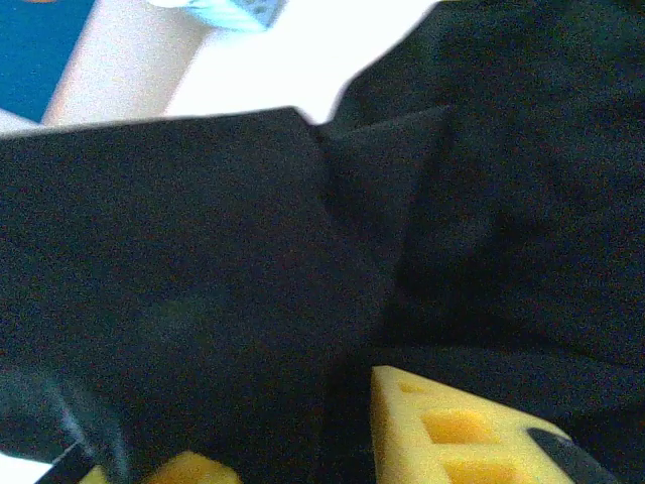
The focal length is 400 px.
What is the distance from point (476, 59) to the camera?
0.244 metres

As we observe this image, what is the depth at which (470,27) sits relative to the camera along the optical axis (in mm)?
247

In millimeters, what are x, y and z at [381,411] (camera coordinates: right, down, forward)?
(12, 34, 78)

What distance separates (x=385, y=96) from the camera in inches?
11.29

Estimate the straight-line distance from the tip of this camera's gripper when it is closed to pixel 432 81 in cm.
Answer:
22.4

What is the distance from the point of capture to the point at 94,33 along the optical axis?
0.574 m

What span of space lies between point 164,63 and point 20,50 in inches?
7.53

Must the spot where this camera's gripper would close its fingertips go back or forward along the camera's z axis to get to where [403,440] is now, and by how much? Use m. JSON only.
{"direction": "back", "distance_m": 0.031}

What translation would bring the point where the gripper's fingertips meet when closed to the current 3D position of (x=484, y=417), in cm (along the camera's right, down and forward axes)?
(2.7, -0.3, -2.5)

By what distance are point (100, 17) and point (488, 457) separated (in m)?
0.713

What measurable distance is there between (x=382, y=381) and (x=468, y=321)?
5.51 inches

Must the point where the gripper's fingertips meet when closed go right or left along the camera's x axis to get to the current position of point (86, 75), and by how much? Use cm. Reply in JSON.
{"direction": "left", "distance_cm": 35.6}

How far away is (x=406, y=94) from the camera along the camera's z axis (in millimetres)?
273

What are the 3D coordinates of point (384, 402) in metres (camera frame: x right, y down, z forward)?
(0.012, 0.031, 0.076)

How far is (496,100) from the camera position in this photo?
0.763ft

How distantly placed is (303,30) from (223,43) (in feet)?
0.564

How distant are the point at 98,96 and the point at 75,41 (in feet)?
0.260

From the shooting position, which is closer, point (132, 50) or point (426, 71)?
point (426, 71)

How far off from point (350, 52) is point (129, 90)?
432mm

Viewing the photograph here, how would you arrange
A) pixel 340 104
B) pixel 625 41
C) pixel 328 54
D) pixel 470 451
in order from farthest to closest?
pixel 328 54, pixel 340 104, pixel 625 41, pixel 470 451

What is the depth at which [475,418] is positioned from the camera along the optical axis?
0.070 metres

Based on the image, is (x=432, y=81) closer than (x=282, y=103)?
Yes

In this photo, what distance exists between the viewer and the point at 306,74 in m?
0.413

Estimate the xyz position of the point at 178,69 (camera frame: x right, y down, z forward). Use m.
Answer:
(-0.238, -0.291, 0.662)

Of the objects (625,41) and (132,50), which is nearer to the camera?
(625,41)

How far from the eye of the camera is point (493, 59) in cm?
23.9

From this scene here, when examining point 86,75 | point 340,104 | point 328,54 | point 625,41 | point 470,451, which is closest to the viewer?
point 470,451
